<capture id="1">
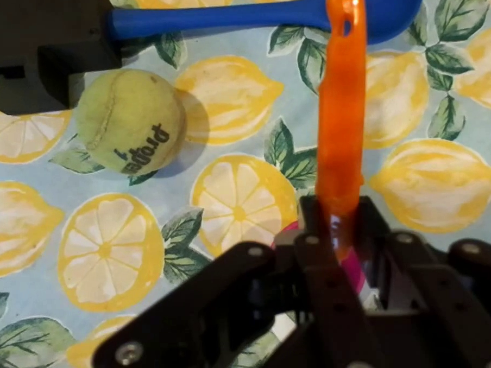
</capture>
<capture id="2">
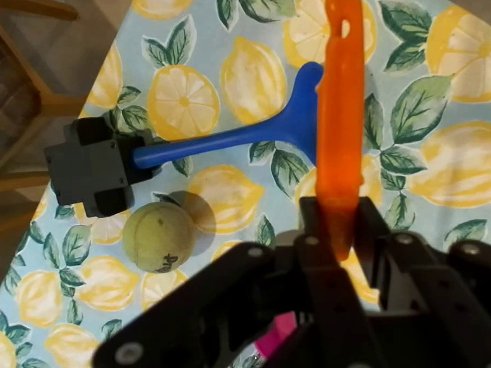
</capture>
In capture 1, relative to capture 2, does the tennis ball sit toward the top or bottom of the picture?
top
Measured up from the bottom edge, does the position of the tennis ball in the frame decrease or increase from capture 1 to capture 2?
decrease
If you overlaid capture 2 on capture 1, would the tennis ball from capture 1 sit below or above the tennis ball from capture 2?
above
